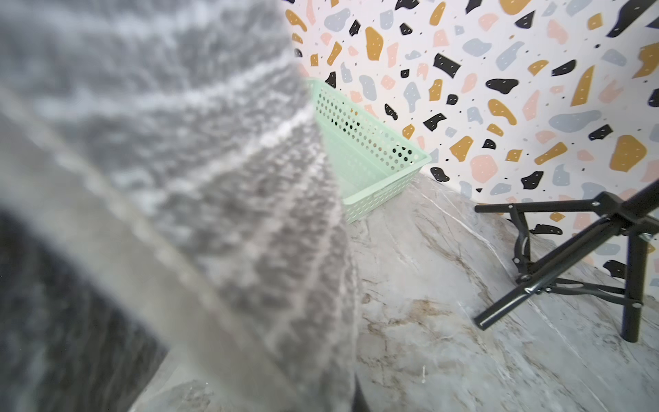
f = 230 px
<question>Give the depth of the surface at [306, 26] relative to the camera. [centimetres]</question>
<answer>About 54.9 centimetres.</answer>
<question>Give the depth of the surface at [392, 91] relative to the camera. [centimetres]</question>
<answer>About 52.6 centimetres.</answer>
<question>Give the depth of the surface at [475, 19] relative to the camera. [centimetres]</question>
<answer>About 40.8 centimetres.</answer>
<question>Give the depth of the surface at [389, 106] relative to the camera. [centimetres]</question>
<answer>About 54.4 centimetres.</answer>
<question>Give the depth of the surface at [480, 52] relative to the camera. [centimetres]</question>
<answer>About 42.6 centimetres.</answer>
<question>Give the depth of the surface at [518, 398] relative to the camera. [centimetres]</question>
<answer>About 25.3 centimetres.</answer>
